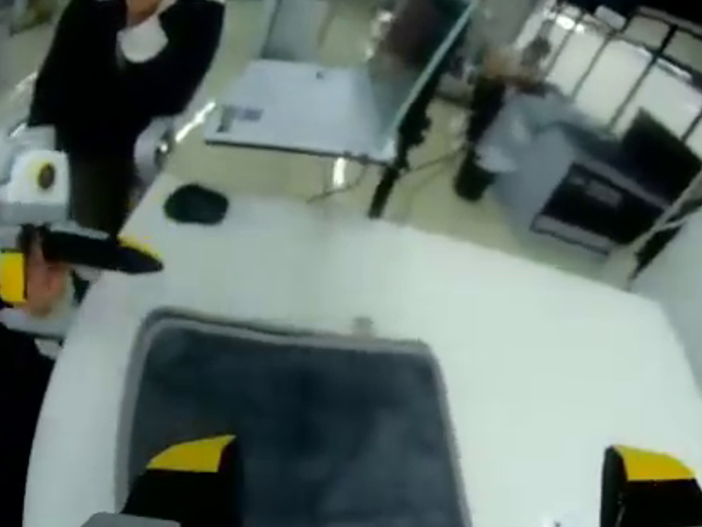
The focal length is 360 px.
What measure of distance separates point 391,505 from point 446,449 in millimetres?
89

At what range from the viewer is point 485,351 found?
45.5cm

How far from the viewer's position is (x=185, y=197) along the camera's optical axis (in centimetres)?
46.8

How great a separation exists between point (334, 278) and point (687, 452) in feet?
2.381

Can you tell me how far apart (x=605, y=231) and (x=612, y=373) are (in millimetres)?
1971

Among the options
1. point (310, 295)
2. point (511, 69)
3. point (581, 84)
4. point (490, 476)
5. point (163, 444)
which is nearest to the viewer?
point (163, 444)

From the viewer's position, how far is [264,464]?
11.21 inches

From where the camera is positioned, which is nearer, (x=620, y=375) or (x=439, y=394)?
(x=439, y=394)

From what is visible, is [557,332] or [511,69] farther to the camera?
[511,69]

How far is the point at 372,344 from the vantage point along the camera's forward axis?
0.403 metres

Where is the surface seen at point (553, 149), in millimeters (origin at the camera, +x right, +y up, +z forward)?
(1132, 677, 1772)

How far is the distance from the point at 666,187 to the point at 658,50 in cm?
201.1

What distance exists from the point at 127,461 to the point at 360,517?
21.9 centimetres

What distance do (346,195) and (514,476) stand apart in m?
1.666

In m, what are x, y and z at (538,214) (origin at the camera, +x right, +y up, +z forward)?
(1.103, 0.305, 1.942)

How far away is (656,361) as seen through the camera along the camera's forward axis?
0.541 metres

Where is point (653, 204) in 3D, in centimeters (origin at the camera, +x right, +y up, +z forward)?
(193.7, 42.8, 174.0)

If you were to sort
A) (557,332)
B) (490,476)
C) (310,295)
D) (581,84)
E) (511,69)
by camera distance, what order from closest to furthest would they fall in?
(490,476) → (310,295) → (557,332) → (511,69) → (581,84)

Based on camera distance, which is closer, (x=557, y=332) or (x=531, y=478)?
(x=531, y=478)

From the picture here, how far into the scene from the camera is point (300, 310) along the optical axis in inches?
16.83

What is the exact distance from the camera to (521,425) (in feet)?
1.258

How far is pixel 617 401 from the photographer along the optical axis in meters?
0.443

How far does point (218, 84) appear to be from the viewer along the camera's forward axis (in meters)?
2.410
